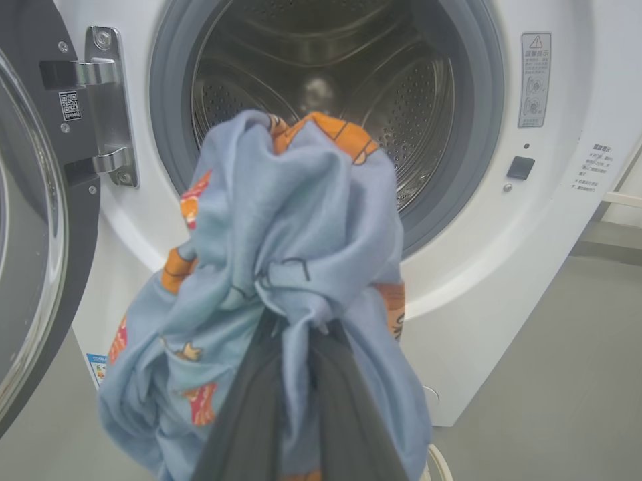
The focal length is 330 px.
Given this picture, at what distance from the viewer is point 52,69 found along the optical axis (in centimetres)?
23.0

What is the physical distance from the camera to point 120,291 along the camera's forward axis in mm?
383

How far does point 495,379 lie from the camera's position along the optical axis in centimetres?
69.9

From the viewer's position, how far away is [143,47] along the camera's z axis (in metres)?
0.28

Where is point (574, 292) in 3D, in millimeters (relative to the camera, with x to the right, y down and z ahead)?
(837, 172, 1085)

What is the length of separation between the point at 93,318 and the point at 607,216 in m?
2.00

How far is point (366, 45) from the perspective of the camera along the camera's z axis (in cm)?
30.1

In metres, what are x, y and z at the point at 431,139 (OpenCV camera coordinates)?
(0.113, -0.103, 0.343)

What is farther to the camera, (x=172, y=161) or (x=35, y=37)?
(x=172, y=161)

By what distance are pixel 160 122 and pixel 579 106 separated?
39.2cm

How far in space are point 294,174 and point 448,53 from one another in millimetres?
285

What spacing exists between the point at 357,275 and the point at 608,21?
34.4 centimetres

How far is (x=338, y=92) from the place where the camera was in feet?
1.08

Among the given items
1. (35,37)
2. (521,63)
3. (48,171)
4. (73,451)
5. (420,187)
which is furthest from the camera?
(73,451)

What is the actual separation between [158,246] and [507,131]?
391mm

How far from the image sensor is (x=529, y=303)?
1.367ft

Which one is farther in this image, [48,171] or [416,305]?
[416,305]

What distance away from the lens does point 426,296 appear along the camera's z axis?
41.8cm

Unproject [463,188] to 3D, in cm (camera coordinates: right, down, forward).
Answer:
(15.1, -5.5, 35.6)

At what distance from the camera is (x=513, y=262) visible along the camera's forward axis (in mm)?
383

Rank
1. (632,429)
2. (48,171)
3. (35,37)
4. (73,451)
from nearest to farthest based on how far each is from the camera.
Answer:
1. (48,171)
2. (35,37)
3. (73,451)
4. (632,429)

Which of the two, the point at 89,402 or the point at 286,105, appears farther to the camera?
the point at 89,402

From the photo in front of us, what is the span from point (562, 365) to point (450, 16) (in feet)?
2.75
